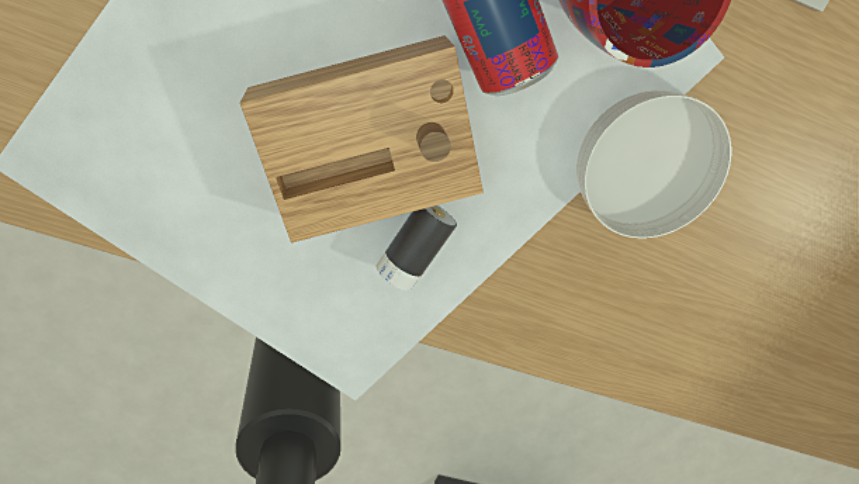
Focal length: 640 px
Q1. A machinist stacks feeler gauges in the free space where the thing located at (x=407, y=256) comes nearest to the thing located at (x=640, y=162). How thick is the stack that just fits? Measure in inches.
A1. 3.7

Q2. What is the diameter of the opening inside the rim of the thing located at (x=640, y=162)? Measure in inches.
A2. 4.2

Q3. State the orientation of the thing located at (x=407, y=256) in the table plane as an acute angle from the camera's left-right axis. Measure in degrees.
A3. 57

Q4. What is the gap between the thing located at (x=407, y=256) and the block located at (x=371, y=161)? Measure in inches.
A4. 0.2

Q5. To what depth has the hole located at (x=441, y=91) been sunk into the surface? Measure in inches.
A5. 0.3

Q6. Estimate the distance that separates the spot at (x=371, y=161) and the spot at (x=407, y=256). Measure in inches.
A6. 2.9

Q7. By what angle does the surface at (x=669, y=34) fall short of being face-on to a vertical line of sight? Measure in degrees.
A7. 86

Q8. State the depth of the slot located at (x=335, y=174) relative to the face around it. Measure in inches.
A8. 0.8

